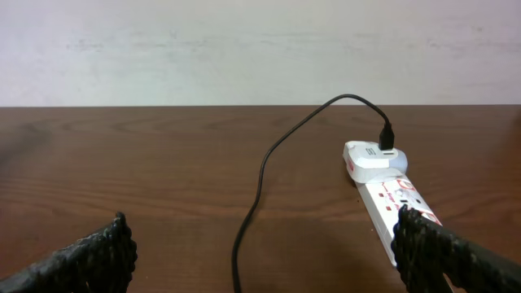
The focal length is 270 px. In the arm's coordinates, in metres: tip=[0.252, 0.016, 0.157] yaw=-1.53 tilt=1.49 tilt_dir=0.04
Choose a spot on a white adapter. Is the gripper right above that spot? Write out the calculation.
White adapter: at (377, 167)
Going straight down, the gripper lands: below the image
Gap right in the image ≈ 0.139 m
Gap up in the image ≈ 0.200 m
Image right, in the arm's axes = (cos(yaw), sin(yaw)) = (cos(-1.53), sin(-1.53)) = (0.041, -0.999)
Image up, in the arm's axes = (-sin(yaw), cos(yaw)) = (0.999, 0.041)
Move = gap right × image right + gap up × image up = 0.139 × (0.041, -0.999) + 0.200 × (0.999, 0.041) = (0.205, -0.131) m
New position = tip + move = (0.252, 0.016) + (0.205, -0.131) = (0.457, -0.115) m
Length of the move = √(0.205² + (-0.131)²) = 0.243 m
Lined up (within 0.02 m)? 0.243 ≥ 0.02, so no
